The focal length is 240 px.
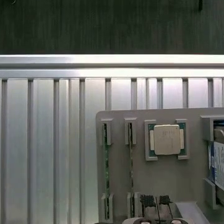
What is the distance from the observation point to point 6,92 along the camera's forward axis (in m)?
0.40

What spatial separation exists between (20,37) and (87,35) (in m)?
0.34

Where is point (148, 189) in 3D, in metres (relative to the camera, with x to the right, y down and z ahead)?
(0.055, 0.116, 0.360)

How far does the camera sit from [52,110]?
38.8 cm

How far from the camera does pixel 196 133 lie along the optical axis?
0.36 metres

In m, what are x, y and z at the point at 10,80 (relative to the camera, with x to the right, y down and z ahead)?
(-0.155, -0.049, 0.395)

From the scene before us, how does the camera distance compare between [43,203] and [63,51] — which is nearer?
[43,203]

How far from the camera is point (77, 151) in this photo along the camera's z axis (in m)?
0.38

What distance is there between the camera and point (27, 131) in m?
0.39

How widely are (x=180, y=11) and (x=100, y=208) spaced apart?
1.14m

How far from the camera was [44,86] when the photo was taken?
390 millimetres

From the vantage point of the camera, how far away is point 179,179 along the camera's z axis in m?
0.36

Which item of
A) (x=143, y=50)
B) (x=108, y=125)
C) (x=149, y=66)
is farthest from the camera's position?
(x=143, y=50)

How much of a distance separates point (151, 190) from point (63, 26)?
3.605ft

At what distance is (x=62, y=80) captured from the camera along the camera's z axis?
1.272 feet

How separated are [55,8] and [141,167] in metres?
1.14

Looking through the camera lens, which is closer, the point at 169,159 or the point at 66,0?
the point at 169,159

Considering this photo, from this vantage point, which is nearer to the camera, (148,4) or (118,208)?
(118,208)

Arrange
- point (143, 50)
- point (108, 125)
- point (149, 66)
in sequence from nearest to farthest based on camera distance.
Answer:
point (108, 125), point (149, 66), point (143, 50)

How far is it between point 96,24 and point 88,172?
3.363ft

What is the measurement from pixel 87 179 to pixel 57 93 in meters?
0.14

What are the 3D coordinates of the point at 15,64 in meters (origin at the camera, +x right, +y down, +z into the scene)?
(-0.147, -0.073, 0.396)

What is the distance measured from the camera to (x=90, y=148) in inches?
14.85
